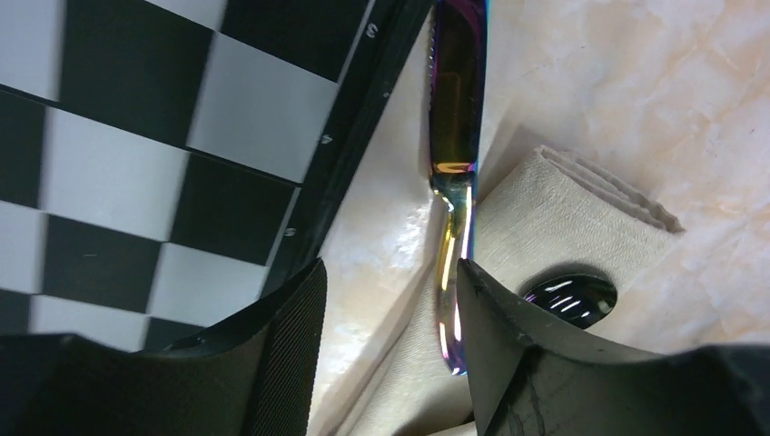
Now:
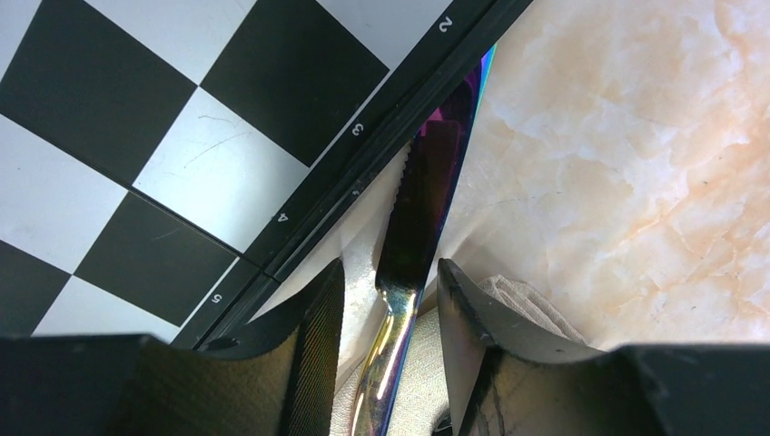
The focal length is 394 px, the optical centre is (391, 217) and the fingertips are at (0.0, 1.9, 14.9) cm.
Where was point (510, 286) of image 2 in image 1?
[556, 154]
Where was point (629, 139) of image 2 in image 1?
out of view
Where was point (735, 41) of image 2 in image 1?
out of view
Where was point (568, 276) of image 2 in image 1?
[611, 133]
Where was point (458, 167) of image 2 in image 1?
[483, 49]
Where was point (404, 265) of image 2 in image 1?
[450, 159]
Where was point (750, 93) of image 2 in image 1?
out of view
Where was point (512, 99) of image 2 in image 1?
out of view
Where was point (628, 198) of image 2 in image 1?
[658, 31]
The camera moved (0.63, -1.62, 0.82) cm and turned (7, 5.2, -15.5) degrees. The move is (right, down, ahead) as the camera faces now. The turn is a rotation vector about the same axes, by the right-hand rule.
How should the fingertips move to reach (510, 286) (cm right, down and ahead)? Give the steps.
Same point in image 1: (556, 154)
Lens distortion: small
With the camera's turn undone = (556, 154) rotated by (-7, -5.2, 15.5) degrees = (519, 243)
Shift in y = 243 - 286 = -43 px
Pixels from centre = 243 - 217 = 26 px
Depth = (focal length * move down - pixels from centre * move ahead) / shift = (394 * (-1.62) - 26 * 0.82) / (-43) = (-638.28 - 21.32) / (-43) = -659.6 / (-43) = 15.3 cm
Right of the camera = (x - centre x) * depth / focal length = (510 - 391) * 15.3 / 394 = 4.6 cm
Down from the camera = (y - centre y) * depth / focal length = (286 - 217) * 15.3 / 394 = 2.7 cm
From the fingertips = (right, down, depth) - fingertips = (4.6, 2.7, 15.3) - (0.0, 1.9, 14.9) = (4.6, 0.8, 0.4) cm
Would closing now pinch that exact spot? maybe
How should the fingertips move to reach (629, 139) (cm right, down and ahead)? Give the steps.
Same point in image 1: out of view, so can't triangulate
Estimated depth ≈ 14.3 cm
Right of the camera ≈ 8.8 cm
Down from the camera ≈ -2.9 cm
From the fingertips = (right, down, depth) - fingertips = (8.8, -2.9, 14.3) - (0.0, 1.9, 14.9) = (8.8, -4.8, -0.6) cm
Would closing now pinch that exact spot? no
